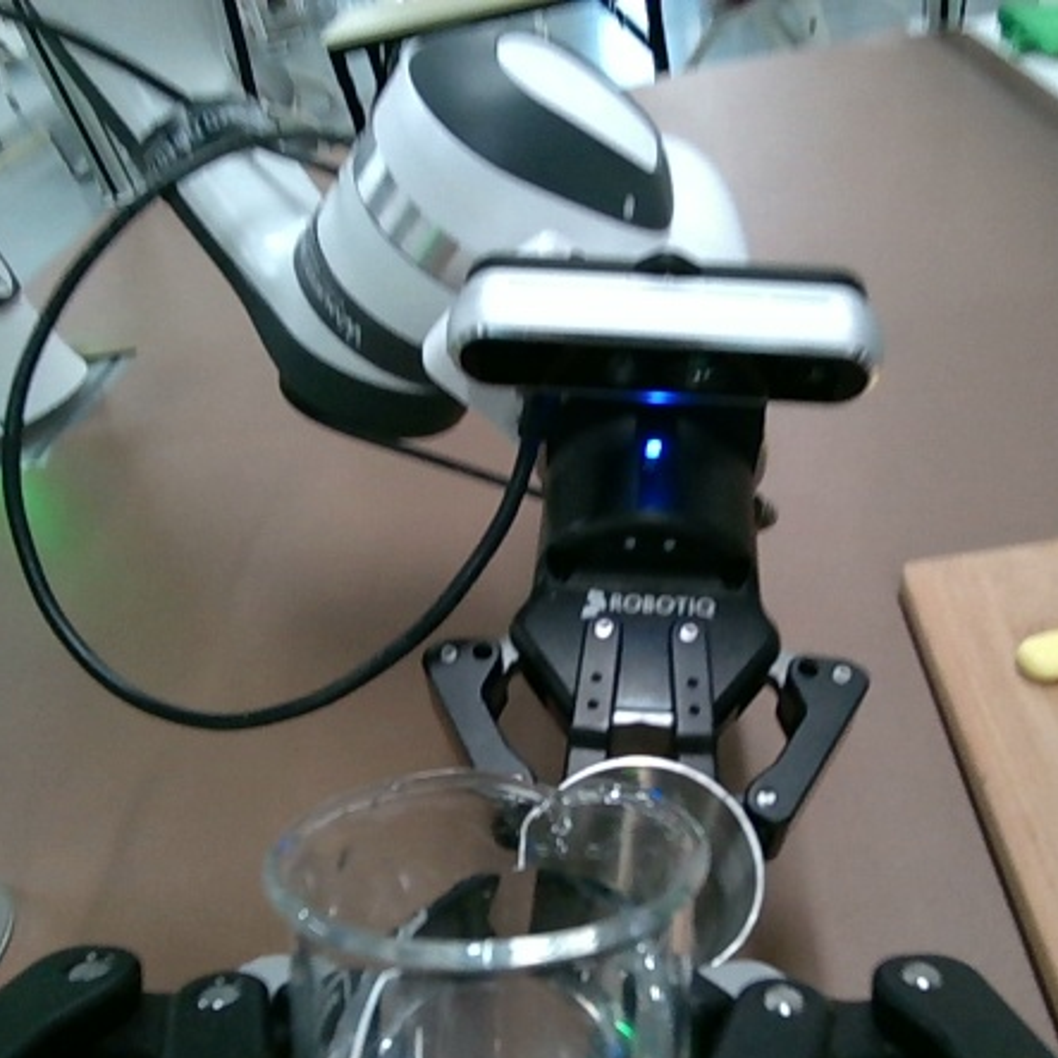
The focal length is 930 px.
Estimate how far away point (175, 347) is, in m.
0.871
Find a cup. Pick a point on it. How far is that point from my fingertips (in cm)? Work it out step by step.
Where the fingertips would meet: at (530, 913), depth ~ 16.4 cm
Cup: at (493, 977), depth ~ 11.5 cm
Forward = object depth - fingertip depth = 11.5 - 16.4 = -4.9 cm
Right of the fingertips ~ -0.1 cm
Down from the fingertips ~ -1.0 cm
Distance = sqrt(forward**2 + right**2 + down**2) = sqrt((-4.9)**2 + (-0.1)**2 + (-1.0)**2) = 5.0 cm
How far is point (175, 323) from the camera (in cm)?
91.4
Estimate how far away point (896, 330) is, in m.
0.642
